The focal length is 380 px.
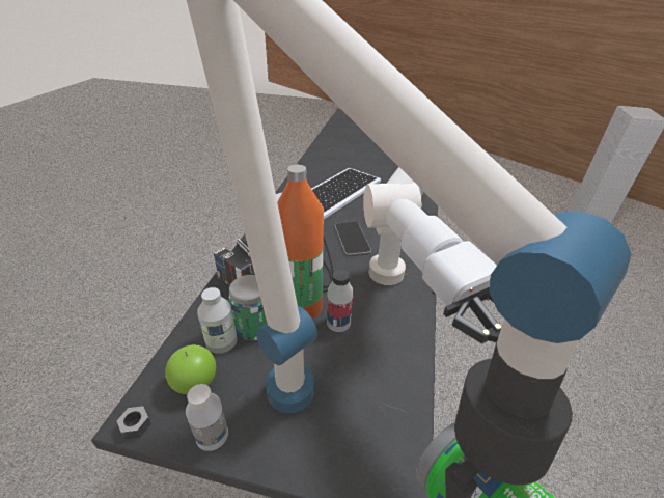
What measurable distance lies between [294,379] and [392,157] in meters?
0.42

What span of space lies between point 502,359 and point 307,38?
268 mm

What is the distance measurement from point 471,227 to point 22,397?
193.5 centimetres

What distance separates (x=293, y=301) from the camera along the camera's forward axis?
50.9 centimetres

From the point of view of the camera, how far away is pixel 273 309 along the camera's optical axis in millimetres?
500

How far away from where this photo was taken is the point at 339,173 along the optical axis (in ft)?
4.18

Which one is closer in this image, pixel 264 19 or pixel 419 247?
pixel 264 19

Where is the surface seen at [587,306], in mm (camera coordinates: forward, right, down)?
(203, 137, 31)

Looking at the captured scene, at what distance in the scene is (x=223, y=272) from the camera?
2.723ft

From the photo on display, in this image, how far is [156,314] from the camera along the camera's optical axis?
188.8 centimetres

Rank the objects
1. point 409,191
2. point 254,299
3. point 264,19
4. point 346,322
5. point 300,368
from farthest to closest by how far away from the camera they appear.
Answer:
point 346,322 → point 254,299 → point 300,368 → point 409,191 → point 264,19

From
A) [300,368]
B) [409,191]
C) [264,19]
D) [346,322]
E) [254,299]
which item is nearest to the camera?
[264,19]

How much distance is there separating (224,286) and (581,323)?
734mm

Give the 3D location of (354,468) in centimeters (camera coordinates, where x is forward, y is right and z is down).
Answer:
(54.4, 3.2, 31.4)

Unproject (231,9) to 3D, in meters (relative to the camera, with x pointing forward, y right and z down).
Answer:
(0.346, -0.091, -0.218)

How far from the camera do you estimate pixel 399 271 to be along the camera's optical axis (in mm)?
843

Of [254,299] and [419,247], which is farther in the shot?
[254,299]

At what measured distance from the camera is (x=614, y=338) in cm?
184.0

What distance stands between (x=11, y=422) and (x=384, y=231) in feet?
5.33

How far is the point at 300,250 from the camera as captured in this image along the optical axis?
25.86 inches

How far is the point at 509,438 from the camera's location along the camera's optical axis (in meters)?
0.27

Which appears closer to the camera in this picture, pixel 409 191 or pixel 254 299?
pixel 409 191

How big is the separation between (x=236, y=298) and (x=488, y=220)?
509 millimetres
